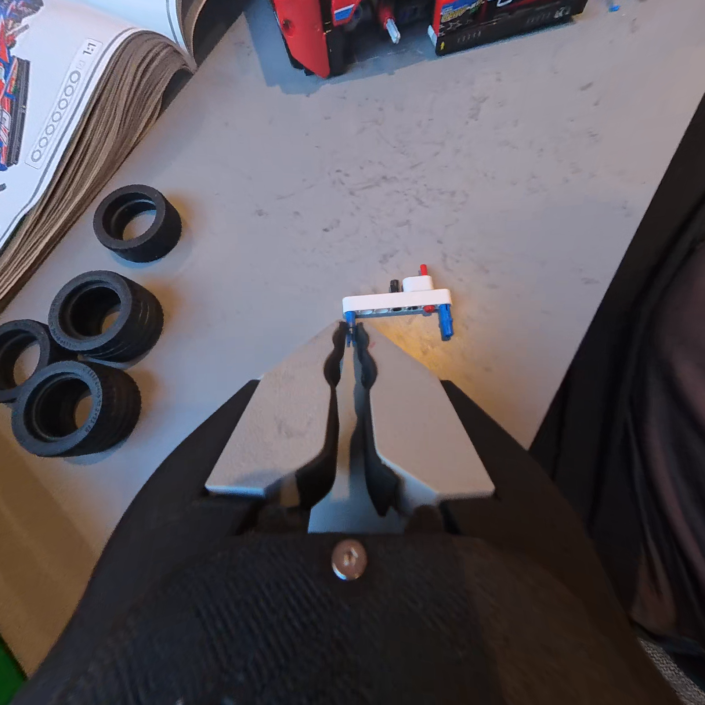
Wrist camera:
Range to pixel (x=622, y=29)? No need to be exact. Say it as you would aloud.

eight inches

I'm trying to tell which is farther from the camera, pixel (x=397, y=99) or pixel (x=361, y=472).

pixel (x=397, y=99)

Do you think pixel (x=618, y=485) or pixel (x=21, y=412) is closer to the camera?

pixel (x=21, y=412)

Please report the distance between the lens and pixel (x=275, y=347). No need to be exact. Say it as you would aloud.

six inches

